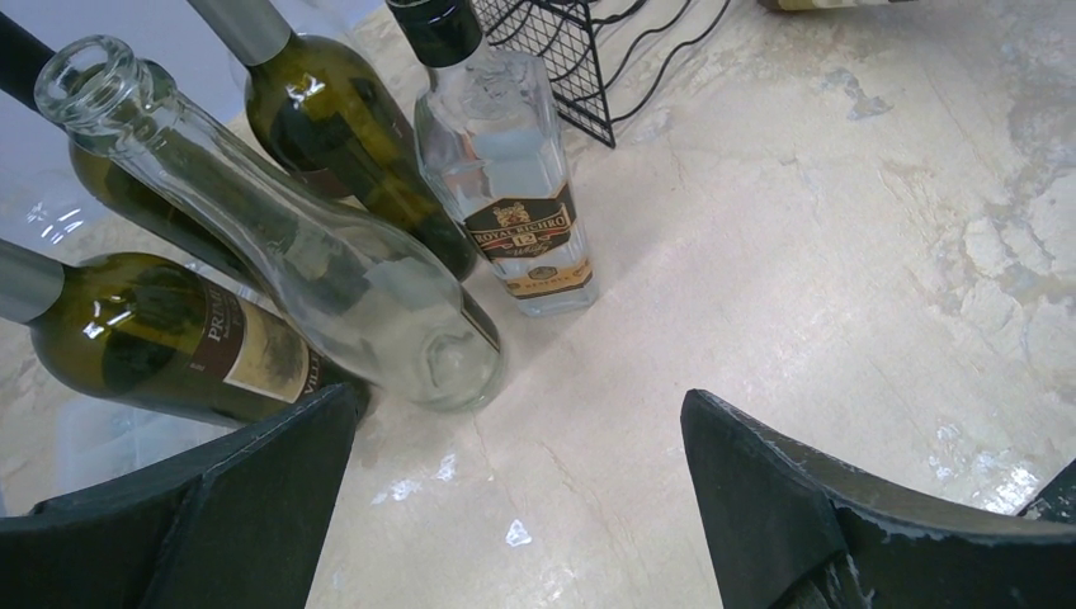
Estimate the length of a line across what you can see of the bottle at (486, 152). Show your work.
True span ≈ 6.7 cm
Endpoints: (421, 168), (559, 136)
Span in pixels = √((559 - 421)² + (168 - 136)²) = 142 px
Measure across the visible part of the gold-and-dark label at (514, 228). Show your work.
True span ≈ 5.7 cm
Endpoints: (475, 239), (576, 213)
Span in pixels = √((576 - 475)² + (239 - 213)²) = 104 px
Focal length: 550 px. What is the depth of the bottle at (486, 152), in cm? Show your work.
Depth = focal length · true span / span in pixels = 550 · 6.7 / 142 = 26.0 cm
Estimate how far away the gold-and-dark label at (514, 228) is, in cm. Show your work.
Depth = focal length · true span / span in pixels = 550 · 5.7 / 104 = 30.1 cm
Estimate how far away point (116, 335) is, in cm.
24.3
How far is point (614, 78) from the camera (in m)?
0.48
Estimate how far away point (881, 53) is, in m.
0.45
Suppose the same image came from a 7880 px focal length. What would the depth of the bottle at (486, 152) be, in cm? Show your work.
Depth = focal length · true span / span in pixels = 7880 · 6.7 / 142 = 371.8 cm
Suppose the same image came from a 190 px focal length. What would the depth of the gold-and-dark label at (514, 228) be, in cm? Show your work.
Depth = focal length · true span / span in pixels = 190 · 5.7 / 104 = 10.4 cm
